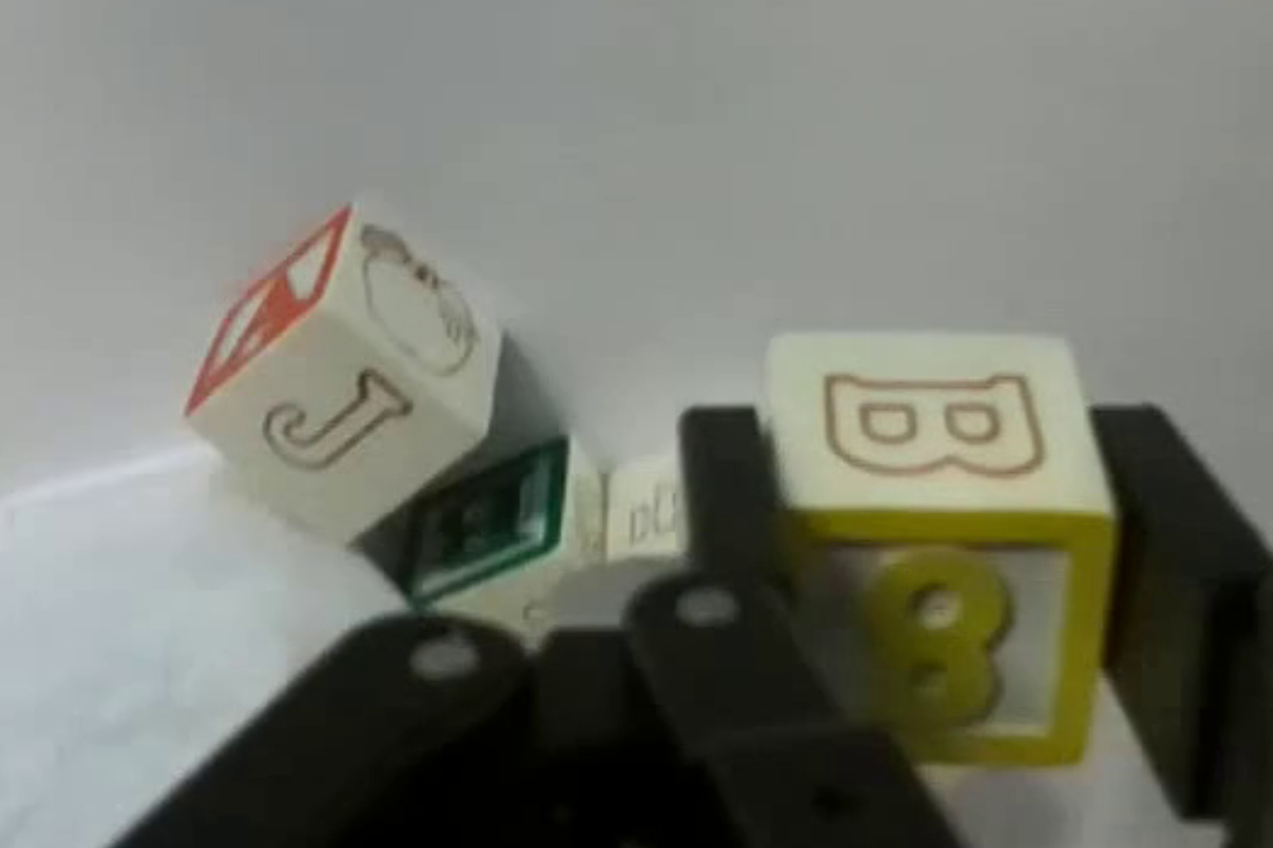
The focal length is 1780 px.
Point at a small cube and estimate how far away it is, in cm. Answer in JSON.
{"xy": [943, 540], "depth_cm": 14.9}
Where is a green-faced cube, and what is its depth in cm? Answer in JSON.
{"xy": [496, 533], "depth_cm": 26.3}
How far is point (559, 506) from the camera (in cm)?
25.9
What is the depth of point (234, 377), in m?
0.237
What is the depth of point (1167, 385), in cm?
26.5
